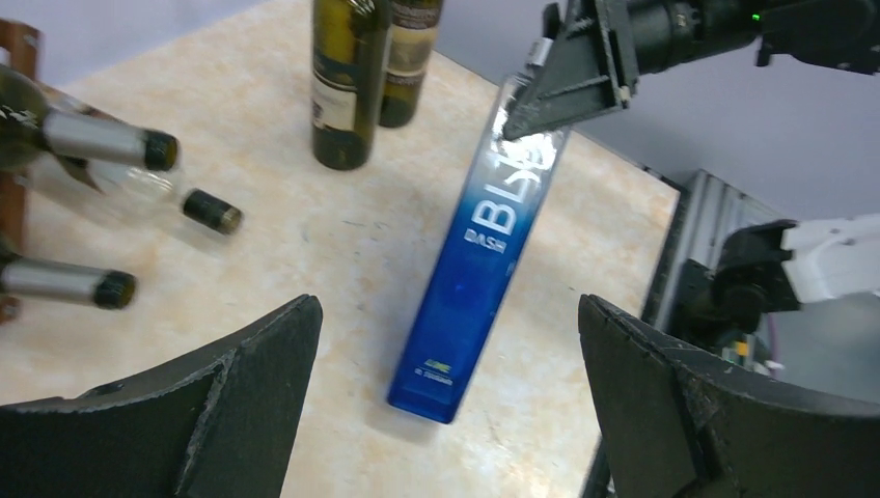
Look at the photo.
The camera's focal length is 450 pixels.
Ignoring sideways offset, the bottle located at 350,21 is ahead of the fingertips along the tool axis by 12.9 inches.
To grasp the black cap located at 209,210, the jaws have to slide left.
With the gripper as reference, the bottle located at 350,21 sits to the left.
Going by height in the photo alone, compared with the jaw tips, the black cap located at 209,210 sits higher.
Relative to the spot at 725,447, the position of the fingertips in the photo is higher.
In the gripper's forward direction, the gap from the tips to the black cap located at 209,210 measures 8.4 inches.
